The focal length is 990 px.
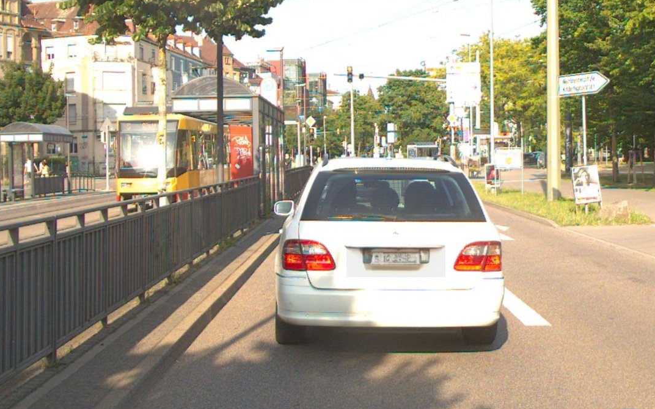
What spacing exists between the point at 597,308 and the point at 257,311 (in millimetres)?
3378

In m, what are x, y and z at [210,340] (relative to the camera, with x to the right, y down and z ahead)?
(-0.96, 1.07, 8.26)

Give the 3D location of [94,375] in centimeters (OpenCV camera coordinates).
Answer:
(-147, 103, 635)

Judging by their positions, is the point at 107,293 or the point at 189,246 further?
the point at 189,246

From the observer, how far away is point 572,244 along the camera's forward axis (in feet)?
57.0

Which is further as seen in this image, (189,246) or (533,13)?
(533,13)

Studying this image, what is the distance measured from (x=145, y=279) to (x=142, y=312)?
0.54m

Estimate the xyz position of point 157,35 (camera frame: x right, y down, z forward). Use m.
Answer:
(-2.16, -2.05, 12.57)

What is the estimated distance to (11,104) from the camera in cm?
7278

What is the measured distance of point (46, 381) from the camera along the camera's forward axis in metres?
6.20

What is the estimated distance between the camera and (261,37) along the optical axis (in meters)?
13.6

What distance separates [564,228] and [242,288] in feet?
38.9

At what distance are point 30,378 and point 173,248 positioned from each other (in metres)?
4.71

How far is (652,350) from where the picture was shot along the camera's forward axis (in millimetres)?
7645

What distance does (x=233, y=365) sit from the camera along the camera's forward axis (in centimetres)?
730

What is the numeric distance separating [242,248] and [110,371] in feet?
27.7

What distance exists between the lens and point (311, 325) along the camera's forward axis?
689 cm

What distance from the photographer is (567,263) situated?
14.3 m

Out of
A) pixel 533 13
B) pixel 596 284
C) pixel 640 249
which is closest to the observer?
pixel 596 284

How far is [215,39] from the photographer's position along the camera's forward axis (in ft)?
44.4

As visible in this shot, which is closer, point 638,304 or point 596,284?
point 638,304

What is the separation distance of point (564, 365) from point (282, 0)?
25.7 feet

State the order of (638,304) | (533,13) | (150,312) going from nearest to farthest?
(150,312)
(638,304)
(533,13)
